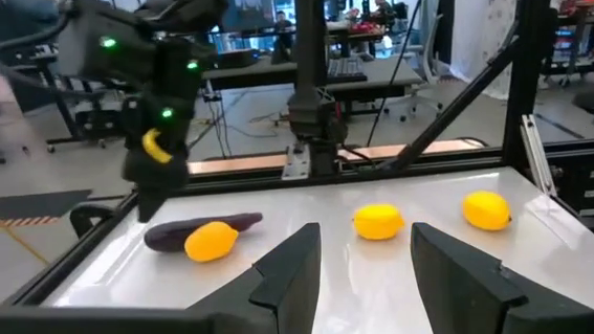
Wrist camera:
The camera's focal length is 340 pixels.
If someone pokes the left side of the lemon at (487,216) from the camera's perspective, does it slide closer or farther with respect to the plump orange-yellow lemon-shaped toy fruit at (211,242)?
Farther.

For a person facing the camera, which one is on their left, the lemon or the plump orange-yellow lemon-shaped toy fruit at (211,242)?
The lemon.

